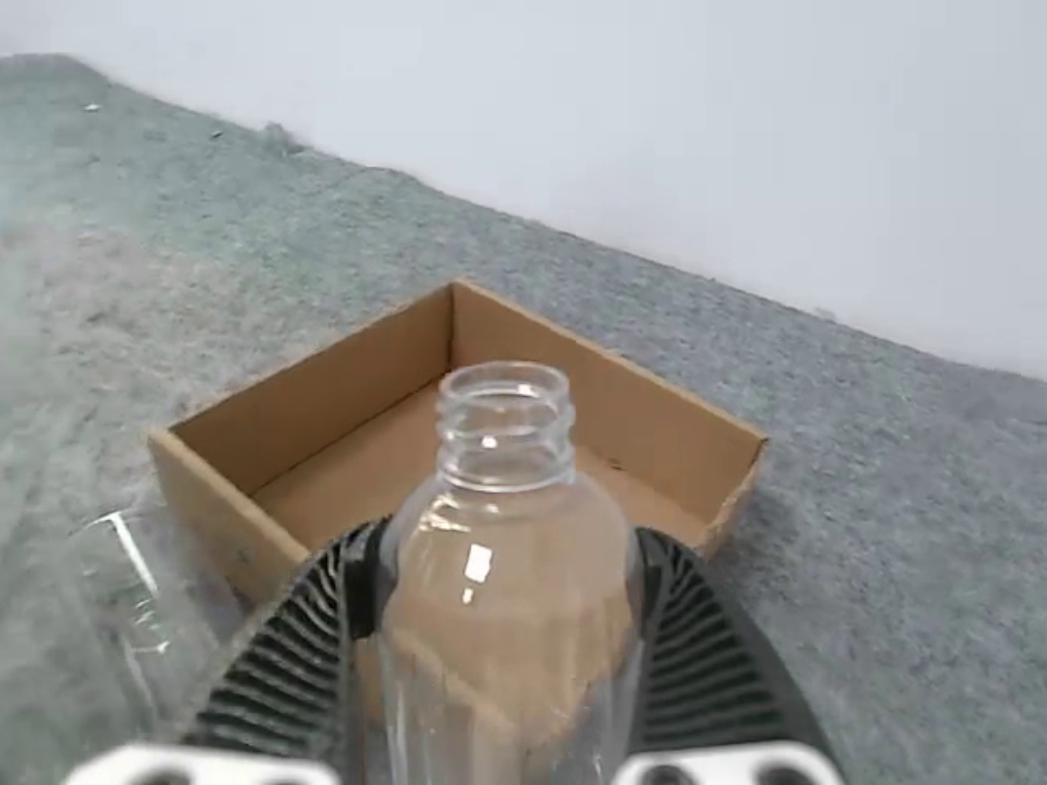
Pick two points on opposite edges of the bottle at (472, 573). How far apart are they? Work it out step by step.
True size ≈ 4.0 cm
Edges: (380, 573), (640, 573)
Size in the image = 640 - 380 = 260 px
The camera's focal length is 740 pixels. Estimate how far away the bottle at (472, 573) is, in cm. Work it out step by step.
Distance from the camera = focal length · true size / size in the image = 740 · 4.0 / 260 = 11.4 cm
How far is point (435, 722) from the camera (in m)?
0.11
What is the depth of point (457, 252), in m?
0.52
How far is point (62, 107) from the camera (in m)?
0.63
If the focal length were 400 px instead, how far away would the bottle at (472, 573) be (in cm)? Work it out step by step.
Distance from the camera = focal length · true size / size in the image = 400 · 4.0 / 260 = 6.2 cm
